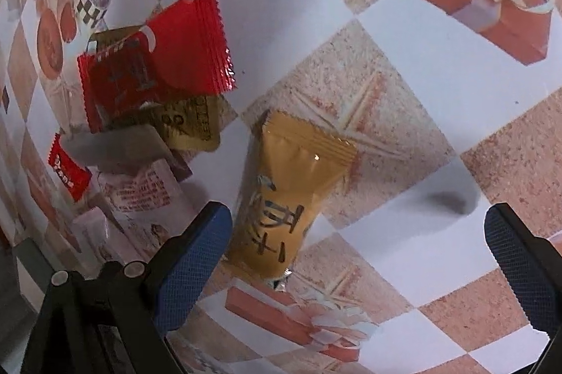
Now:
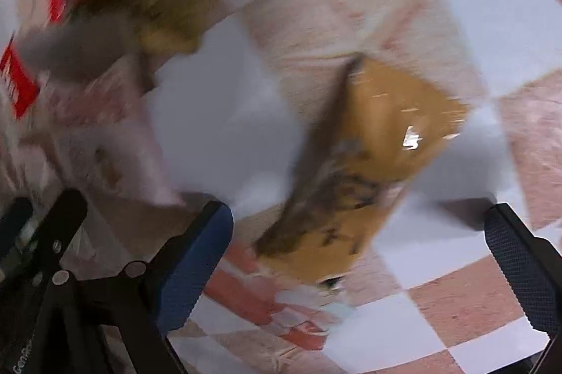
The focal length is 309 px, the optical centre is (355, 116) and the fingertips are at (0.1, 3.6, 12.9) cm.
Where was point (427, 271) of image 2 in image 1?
[433, 291]
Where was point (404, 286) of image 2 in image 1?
[415, 304]
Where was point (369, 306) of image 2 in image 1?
[389, 322]
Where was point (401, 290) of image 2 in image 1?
[413, 308]
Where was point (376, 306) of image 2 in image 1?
[395, 322]
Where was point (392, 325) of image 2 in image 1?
[412, 336]
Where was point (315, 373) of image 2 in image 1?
out of view
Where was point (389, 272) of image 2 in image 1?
[399, 294]
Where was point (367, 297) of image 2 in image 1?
[386, 315]
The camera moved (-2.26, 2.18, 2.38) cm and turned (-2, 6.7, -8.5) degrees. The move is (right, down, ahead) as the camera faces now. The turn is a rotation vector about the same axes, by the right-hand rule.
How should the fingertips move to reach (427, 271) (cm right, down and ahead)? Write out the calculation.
Match in image 1: (433, 291)
Lens distortion: noticeable, but triangulation still works here
Corrected for the turn = (433, 291) rotated by (2, -6.7, 8.5) degrees = (370, 281)
Parallax in x = 370 - 427 = -57 px
Pixels from centre = 370 - 355 = 15 px
Depth = (focal length · move right - pixels from centre · move ahead) / parallax = (309 · (-2.26) - 15 · 2.38) / (-57) = (-698.34 - 35.7) / (-57) = -734.04 / (-57) = 12.9 cm
Right of the camera ≈ 3.4 cm
Down from the camera ≈ 7.3 cm
From the fingertips = (right, down, depth) - fingertips = (3.4, 7.3, 12.9) - (0.1, 3.6, 12.9) = (3.3, 3.7, 0.0) cm
Would the fingertips close on that exact spot? no
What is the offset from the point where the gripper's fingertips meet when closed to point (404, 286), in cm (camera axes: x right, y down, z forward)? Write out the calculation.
Match in image 1: (415, 304)
Lens distortion: noticeable, but triangulation still works here
Corrected for the turn = (415, 304) rotated by (2, -6.7, 8.5) degrees = (351, 292)
Parallax in x = 351 - 404 = -53 px
Pixels from centre = 351 - 355 = -4 px
Depth = (focal length · move right - pixels from centre · move ahead) / parallax = (309 · (-2.26) - (-4) · 2.38) / (-53) = (-698.34 - (-9.52)) / (-53) = -688.82 / (-53) = 13.0 cm
Right of the camera ≈ 2.3 cm
Down from the camera ≈ 8.1 cm
From the fingertips = (right, down, depth) - fingertips = (2.3, 8.1, 13.0) - (0.1, 3.6, 12.9) = (2.2, 4.5, 0.1) cm
Would the fingertips close on that exact spot? no
